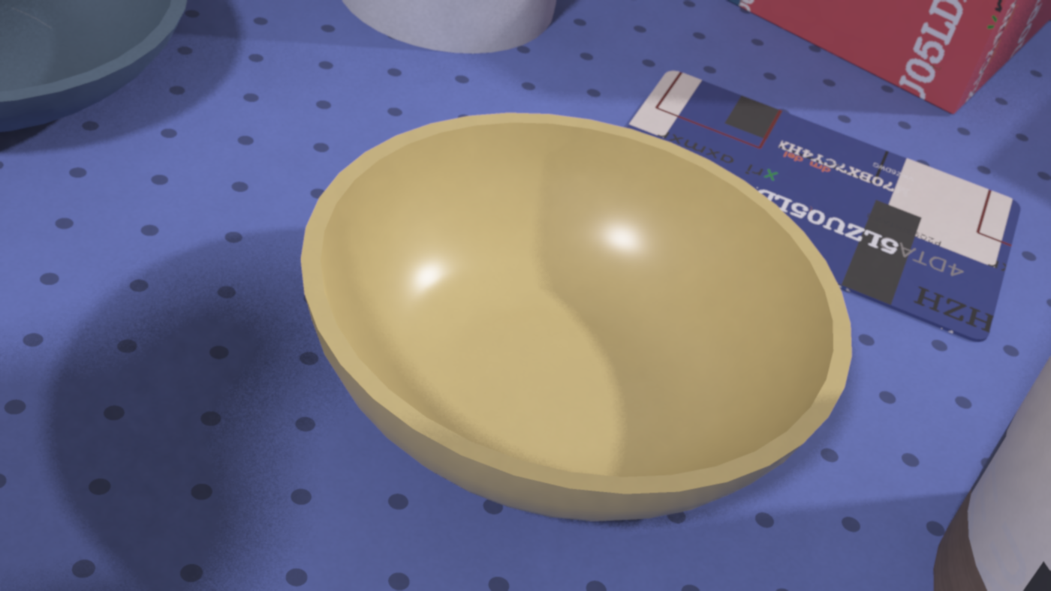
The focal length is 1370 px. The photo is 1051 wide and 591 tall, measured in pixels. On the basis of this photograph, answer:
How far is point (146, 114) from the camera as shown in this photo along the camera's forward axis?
278 millimetres

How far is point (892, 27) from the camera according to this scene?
33.0cm

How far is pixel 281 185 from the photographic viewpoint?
10.58 inches

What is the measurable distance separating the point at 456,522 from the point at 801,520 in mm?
58

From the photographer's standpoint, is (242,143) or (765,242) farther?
(242,143)

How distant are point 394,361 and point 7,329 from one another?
0.212 feet

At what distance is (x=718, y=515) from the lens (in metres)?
0.225

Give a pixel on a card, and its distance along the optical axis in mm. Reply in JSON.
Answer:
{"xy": [853, 203], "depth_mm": 297}

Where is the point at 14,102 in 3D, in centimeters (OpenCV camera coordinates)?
(-9.0, -3.4, 24.1)

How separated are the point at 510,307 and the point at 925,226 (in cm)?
10.2

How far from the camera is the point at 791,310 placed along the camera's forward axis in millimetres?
236

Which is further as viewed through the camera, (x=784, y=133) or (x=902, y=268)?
(x=784, y=133)

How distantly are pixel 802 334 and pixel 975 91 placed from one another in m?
0.140

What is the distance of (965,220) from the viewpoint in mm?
299

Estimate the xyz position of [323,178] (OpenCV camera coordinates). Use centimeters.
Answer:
(-4.0, -2.3, 27.3)

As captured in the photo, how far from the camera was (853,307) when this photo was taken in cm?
27.2

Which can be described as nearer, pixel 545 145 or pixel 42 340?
pixel 42 340

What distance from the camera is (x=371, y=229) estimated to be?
23.6 cm
